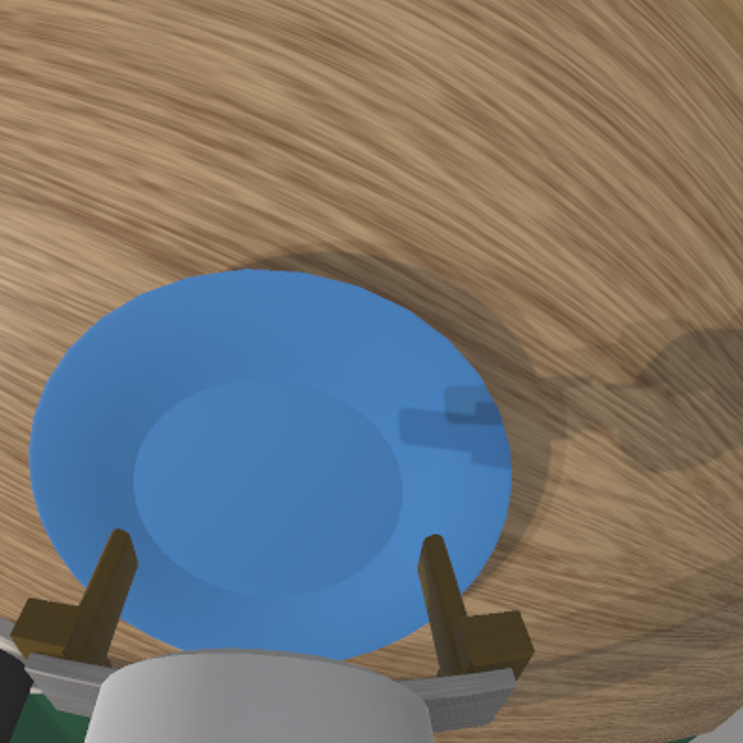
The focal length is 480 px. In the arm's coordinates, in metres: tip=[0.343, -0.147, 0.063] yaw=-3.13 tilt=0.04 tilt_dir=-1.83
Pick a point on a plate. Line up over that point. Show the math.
Plate: at (269, 461)
Going straight down, the gripper lands at: (282, 436)
Error right in the picture ≈ -0.006 m
Error up in the picture ≈ -0.014 m
Picture right, in the arm's axes = (cos(yaw), sin(yaw)) = (cos(-3.13), sin(-3.13)) = (-1.000, -0.012)
Picture up, in the arm's axes = (-sin(yaw), cos(yaw)) = (0.012, -1.000)
Move = error right · picture right + error up · picture up = -0.006 · (-1.000, -0.012) + (-0.014) · (0.012, -1.000) = (0.006, 0.014) m
New position = tip + move = (0.343, -0.147) + (0.006, 0.014) = (0.349, -0.133) m
Length of the move = √(0.006² + 0.014²) = 0.015 m
Lined up before moving (within 0.02 m)? 0.015 < 0.02, so yes
